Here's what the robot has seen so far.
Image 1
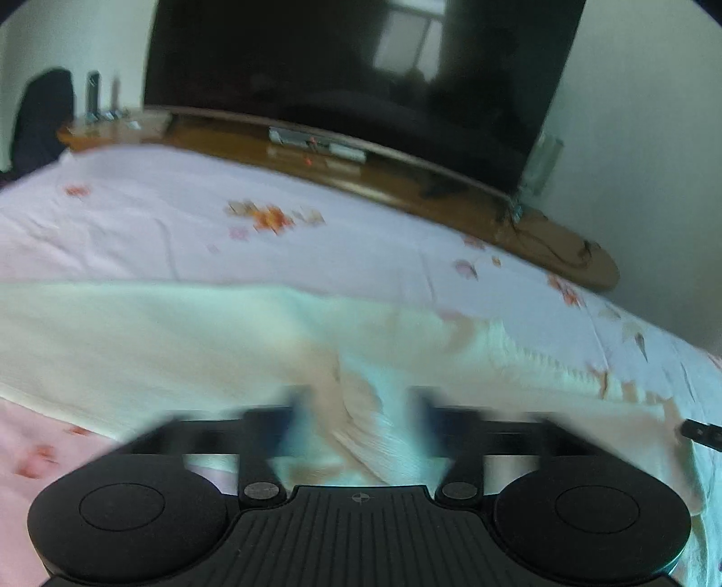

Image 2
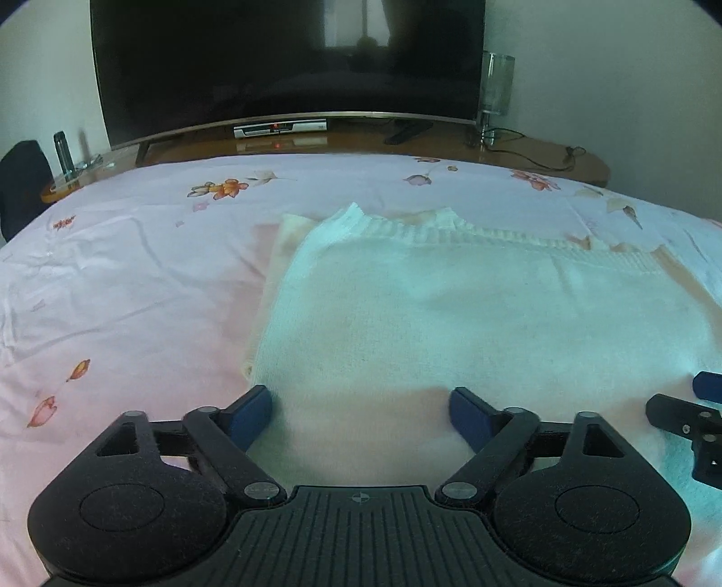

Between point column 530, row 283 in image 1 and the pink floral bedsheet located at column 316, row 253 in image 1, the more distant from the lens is point column 530, row 283 in image 1.
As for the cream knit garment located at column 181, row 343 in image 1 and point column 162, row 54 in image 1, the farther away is point column 162, row 54 in image 1.
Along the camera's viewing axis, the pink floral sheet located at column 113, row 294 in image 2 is 0.206 m out.
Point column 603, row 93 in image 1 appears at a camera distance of 0.689 m.
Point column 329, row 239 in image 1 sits 0.282 m from the camera.
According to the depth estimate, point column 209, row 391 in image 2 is 0.153 m from the camera.
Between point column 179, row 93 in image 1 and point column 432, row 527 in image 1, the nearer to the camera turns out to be point column 432, row 527 in image 1.
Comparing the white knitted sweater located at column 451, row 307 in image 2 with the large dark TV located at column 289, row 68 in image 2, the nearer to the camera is the white knitted sweater.
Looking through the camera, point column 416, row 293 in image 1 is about 0.253 m away.
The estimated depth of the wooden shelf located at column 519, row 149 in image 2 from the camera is 0.788 m.
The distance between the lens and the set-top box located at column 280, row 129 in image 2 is 0.818 m.
